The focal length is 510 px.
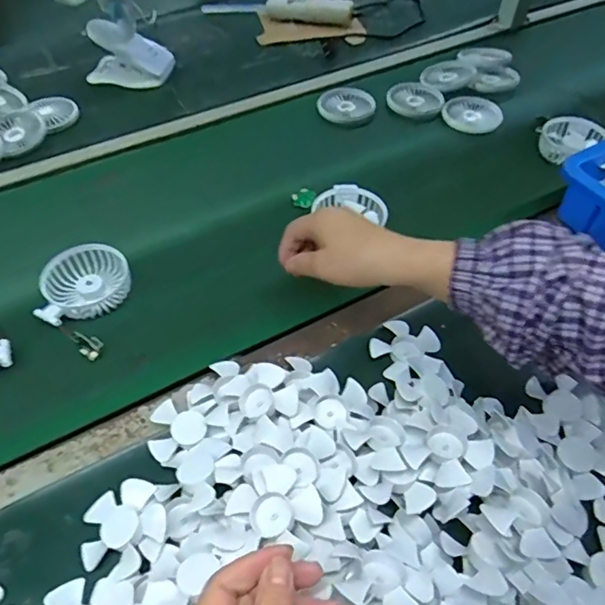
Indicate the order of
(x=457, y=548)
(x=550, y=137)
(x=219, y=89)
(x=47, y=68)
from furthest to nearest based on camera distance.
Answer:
(x=47, y=68) → (x=219, y=89) → (x=550, y=137) → (x=457, y=548)

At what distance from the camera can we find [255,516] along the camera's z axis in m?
0.38

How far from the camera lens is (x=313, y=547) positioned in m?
0.36

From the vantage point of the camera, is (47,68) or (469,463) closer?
(469,463)

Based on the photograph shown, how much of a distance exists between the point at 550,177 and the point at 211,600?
0.73 meters

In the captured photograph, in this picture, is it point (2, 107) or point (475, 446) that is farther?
point (2, 107)

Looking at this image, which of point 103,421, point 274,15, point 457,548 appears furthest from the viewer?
point 274,15

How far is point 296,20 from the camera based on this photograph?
40.64 inches

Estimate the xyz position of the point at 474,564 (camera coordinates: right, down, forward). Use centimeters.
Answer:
(12.6, 19.2, 37.5)

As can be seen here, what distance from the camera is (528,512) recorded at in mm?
398

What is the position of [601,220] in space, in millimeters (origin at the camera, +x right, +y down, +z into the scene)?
(345, -94, 590)

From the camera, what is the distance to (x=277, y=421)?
17.41 inches

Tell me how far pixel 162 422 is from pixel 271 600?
21.8cm

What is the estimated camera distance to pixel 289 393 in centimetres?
44.9

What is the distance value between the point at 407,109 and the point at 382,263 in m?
0.52

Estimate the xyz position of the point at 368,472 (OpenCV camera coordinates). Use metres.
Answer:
(0.053, 0.138, 0.418)

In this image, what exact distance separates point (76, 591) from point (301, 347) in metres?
0.28

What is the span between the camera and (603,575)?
0.39 m

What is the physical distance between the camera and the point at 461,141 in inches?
32.42

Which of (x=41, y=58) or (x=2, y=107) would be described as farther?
(x=41, y=58)

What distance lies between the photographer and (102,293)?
567 mm

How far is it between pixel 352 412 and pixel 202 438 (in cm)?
13.3

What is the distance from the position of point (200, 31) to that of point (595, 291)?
989mm
